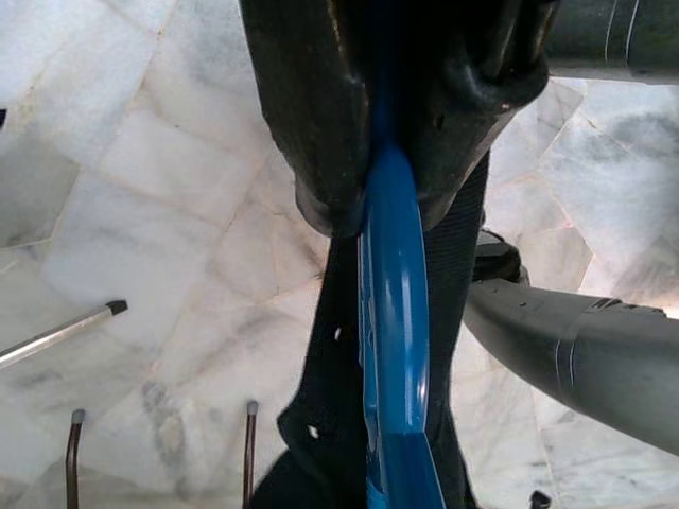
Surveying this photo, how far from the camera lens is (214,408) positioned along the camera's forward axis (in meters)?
1.02

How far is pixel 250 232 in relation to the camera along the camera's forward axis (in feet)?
2.86

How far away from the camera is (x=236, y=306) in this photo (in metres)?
0.93

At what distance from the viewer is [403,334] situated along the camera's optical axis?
67 millimetres

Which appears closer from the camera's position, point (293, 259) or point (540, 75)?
point (540, 75)

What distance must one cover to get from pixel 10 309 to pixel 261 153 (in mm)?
661

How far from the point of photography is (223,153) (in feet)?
2.68

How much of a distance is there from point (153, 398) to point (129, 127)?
0.62 m

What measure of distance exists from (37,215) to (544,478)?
4.621 ft

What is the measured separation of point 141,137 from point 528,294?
0.75m

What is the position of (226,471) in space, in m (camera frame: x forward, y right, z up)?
(1.093, -0.302, -0.560)

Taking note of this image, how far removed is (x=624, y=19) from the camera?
0.812 feet

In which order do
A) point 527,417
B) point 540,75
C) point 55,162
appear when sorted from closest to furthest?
point 540,75, point 55,162, point 527,417

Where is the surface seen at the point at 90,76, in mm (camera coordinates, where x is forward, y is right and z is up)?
(762, -461, 335)

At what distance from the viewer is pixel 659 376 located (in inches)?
9.83

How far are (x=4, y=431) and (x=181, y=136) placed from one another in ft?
2.82

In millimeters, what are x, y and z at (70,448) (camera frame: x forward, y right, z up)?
(1021, -670, -468)

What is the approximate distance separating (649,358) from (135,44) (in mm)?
871

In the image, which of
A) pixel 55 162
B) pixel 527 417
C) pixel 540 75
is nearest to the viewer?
pixel 540 75

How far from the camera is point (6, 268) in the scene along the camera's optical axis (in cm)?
88.1

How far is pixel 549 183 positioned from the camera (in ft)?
2.85

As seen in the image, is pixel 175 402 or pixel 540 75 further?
pixel 175 402

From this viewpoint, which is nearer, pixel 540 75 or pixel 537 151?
pixel 540 75
